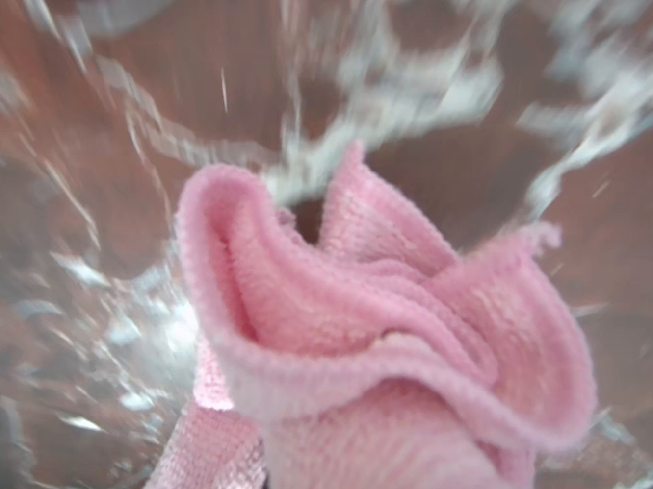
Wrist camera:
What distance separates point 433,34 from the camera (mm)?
98mm
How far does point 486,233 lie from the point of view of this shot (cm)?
11.8cm
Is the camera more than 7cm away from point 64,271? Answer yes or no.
yes
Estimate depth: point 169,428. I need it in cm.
14.5cm
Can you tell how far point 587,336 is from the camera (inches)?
5.1in
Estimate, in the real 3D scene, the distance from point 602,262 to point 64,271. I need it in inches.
7.8in
